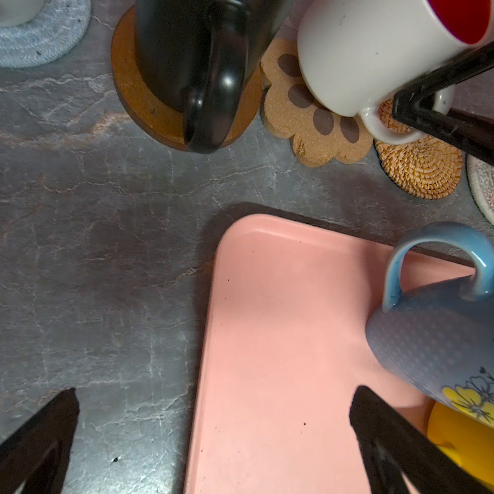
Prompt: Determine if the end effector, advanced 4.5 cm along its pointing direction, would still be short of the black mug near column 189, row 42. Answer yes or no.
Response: yes

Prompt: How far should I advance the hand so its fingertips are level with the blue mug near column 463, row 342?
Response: 4.2 cm

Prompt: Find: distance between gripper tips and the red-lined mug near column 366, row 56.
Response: 19.3 cm

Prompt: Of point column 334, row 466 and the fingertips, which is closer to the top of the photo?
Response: the fingertips

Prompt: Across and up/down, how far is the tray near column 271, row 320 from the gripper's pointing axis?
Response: right 4.1 cm / down 4.3 cm

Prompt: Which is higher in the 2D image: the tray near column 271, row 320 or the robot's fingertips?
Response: the tray near column 271, row 320

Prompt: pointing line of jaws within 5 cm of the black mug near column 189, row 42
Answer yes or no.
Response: no

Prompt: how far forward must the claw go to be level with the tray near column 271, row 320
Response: 8.9 cm

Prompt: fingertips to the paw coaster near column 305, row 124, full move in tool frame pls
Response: right 7.6 cm / up 6.8 cm / forward 18.0 cm

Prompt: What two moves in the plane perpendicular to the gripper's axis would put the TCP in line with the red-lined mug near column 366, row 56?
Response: right 9.2 cm / up 10.7 cm

